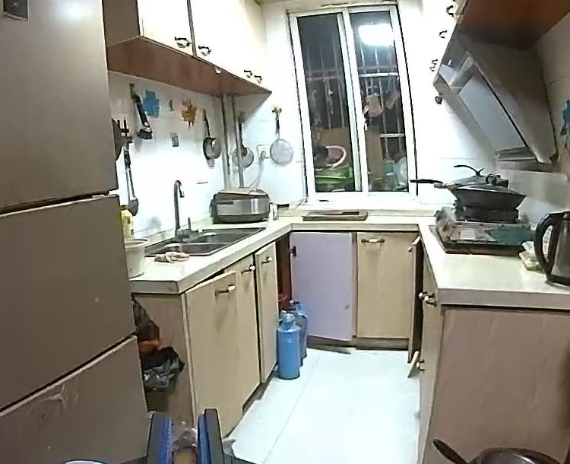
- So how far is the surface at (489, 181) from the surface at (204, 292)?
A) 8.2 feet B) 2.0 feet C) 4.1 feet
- C
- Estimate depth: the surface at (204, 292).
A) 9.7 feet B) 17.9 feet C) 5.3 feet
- C
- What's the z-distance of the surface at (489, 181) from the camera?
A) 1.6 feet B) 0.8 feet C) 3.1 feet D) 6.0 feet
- D
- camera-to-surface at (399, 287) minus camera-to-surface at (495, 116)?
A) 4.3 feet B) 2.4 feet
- B
